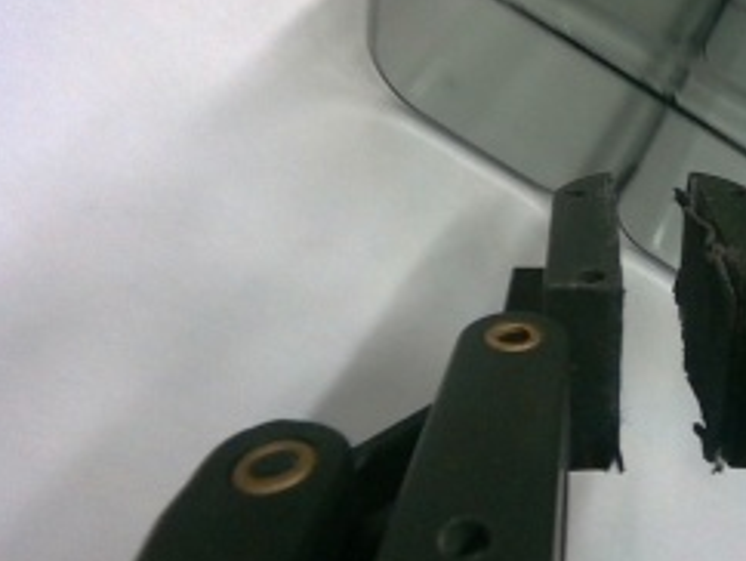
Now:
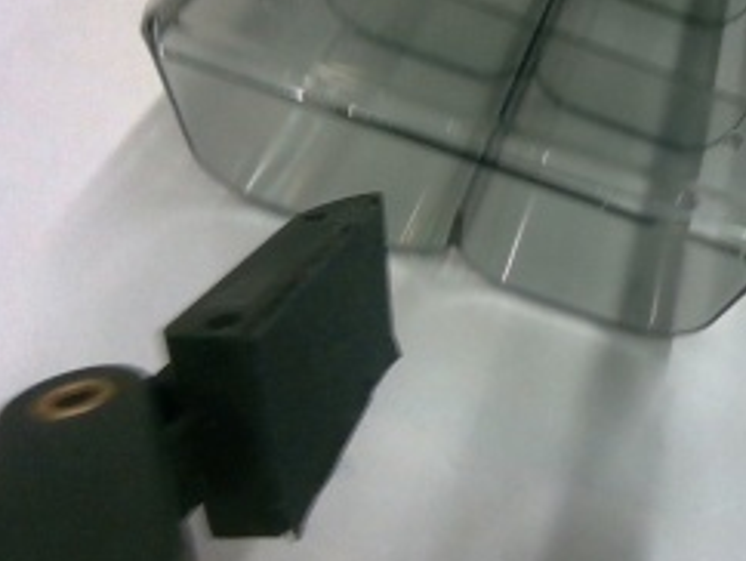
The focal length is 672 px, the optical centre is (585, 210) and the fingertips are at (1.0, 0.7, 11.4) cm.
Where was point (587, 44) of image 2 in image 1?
out of view
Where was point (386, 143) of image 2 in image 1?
[564, 59]
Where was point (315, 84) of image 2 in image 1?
out of view
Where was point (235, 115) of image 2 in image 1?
[427, 6]
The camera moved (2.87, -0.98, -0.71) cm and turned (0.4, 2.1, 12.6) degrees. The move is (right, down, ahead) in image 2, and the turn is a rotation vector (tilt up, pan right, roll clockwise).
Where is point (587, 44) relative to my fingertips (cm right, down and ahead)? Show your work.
Match in image 1: out of view, so can't triangulate
Estimated depth ≈ 21.1 cm
Right of the camera = (x - centre x) * depth / focal length = (587 - 585) * 21.1 / 672 = 0.1 cm
Down from the camera = (y - centre y) * depth / focal length = (44 - 210) * 21.1 / 672 = -5.2 cm
Offset = (right, down, depth) - fingertips = (0.1, -5.2, 21.1) - (1.0, 0.7, 11.4) = (-0.9, -5.9, 9.7) cm
Between the fingers? no
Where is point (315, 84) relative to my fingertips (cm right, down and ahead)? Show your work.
Match in image 1: out of view, so can't triangulate
Estimated depth ≈ 12.1 cm
Right of the camera = (x - centre x) * depth / focal length = (315 - 585) * 12.1 / 672 = -4.9 cm
Down from the camera = (y - centre y) * depth / focal length = (84 - 210) * 12.1 / 672 = -2.3 cm
Offset = (right, down, depth) - fingertips = (-4.9, -2.3, 12.1) - (1.0, 0.7, 11.4) = (-5.9, -3.0, 0.7) cm
Between the fingers? no
